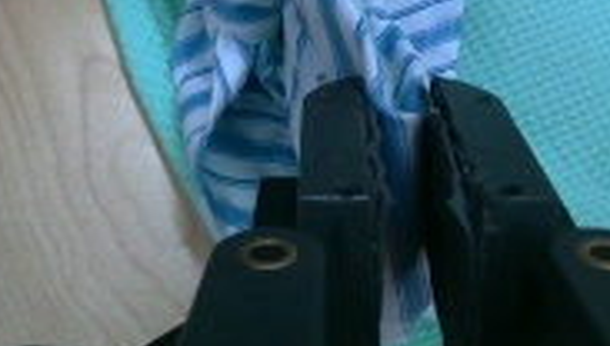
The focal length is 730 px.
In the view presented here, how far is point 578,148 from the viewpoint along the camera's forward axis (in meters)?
0.156

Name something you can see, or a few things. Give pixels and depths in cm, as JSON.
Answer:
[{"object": "green cloth", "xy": [581, 28], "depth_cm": 16.0}]

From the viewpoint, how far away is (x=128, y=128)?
152 millimetres

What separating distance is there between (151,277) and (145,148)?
2.6 centimetres

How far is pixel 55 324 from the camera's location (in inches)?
5.48

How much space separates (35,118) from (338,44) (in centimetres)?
8.3

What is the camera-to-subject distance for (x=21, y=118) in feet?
0.486

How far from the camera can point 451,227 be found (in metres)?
0.078

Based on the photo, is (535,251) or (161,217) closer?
(535,251)

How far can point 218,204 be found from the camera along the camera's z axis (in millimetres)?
143

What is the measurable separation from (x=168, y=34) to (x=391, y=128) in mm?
84

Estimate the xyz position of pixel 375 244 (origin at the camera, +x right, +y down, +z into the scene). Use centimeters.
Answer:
(0.7, 0.7, 7.3)

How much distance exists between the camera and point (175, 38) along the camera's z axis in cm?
15.7

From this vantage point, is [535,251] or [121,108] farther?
[121,108]

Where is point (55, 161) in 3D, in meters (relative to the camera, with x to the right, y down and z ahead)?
(-0.050, -0.003, 0.147)

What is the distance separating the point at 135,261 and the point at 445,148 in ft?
0.269

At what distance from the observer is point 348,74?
0.091 m
